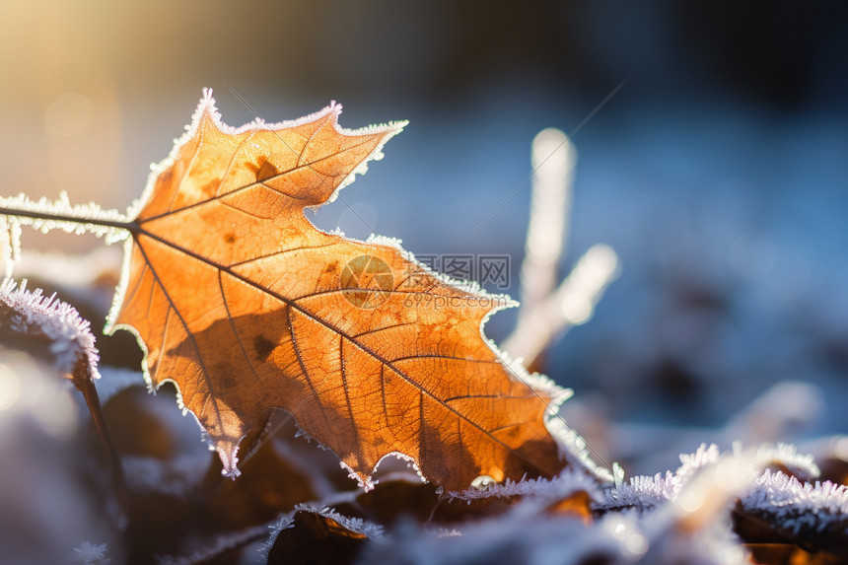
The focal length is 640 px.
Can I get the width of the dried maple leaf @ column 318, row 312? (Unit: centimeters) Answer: around 6.4 cm
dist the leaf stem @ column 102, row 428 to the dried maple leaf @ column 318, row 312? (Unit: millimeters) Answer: around 39 mm
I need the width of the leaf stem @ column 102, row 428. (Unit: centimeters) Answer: around 0.2 cm
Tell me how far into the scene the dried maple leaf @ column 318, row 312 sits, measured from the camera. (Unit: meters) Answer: around 0.113 m
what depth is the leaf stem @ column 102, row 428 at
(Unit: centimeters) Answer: around 10.4 cm
